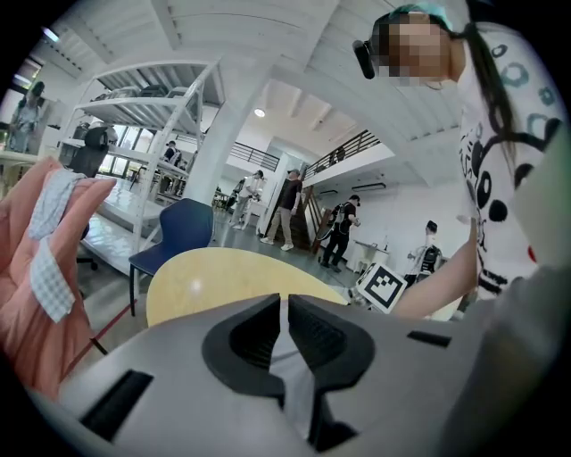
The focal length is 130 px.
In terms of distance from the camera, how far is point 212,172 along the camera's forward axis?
1.101 meters

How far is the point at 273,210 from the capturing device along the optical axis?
10.747ft

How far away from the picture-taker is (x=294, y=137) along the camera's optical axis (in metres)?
6.570

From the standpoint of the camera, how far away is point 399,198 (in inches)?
110.08

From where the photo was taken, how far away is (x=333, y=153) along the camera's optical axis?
4.785 m

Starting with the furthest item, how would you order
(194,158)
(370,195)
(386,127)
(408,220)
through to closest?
1. (370,195)
2. (408,220)
3. (386,127)
4. (194,158)

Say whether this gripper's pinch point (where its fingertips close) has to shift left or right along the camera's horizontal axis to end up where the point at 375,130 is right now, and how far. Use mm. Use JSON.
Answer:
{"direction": "right", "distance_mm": 1363}

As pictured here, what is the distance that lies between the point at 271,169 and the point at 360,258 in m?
6.238

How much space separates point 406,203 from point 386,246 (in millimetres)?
1182

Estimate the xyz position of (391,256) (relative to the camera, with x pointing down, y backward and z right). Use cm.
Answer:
(68.1, -266.0, 247.7)

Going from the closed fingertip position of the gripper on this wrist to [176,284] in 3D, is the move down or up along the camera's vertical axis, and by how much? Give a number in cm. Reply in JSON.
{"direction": "down", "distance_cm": 6.8}

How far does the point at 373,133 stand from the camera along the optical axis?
165.1 centimetres

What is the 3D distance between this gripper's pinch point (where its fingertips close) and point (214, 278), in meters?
0.302

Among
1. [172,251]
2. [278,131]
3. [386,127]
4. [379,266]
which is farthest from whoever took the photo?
[278,131]

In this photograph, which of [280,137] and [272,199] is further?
[280,137]

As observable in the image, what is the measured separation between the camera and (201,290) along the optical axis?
25.7 centimetres

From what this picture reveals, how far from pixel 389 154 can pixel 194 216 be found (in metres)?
3.089

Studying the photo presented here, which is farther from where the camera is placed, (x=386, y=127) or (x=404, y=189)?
(x=404, y=189)

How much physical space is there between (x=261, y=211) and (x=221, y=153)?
7.942 ft

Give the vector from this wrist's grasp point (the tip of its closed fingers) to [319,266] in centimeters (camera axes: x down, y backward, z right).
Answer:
(70.1, -241.0, 65.8)

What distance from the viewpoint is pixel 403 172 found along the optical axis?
239.6 centimetres

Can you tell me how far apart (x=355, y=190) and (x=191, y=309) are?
191.08 inches

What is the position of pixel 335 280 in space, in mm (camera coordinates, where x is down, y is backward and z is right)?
(852, -2007, 806)

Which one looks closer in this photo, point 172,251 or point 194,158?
point 172,251

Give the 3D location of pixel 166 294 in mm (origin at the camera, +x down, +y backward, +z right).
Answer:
(128, -190, -225)

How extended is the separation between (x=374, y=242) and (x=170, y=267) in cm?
400.0

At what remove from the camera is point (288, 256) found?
245.3 centimetres
